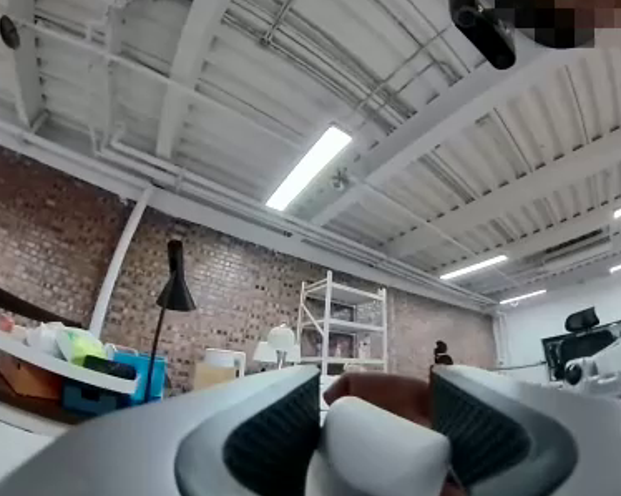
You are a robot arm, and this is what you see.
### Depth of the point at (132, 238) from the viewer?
8.3 feet.

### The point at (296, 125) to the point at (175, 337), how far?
7.9 feet.

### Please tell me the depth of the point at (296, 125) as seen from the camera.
7.6 feet.

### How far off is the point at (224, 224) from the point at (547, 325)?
22.3 feet.

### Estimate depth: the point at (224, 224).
10.3 feet.

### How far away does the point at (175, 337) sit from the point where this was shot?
7.9 feet.

